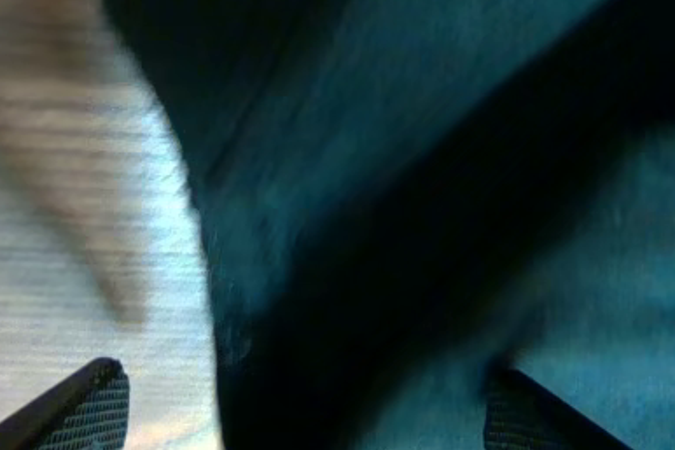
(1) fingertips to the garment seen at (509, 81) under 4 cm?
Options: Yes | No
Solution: No
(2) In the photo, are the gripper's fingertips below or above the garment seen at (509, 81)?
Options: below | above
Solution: below
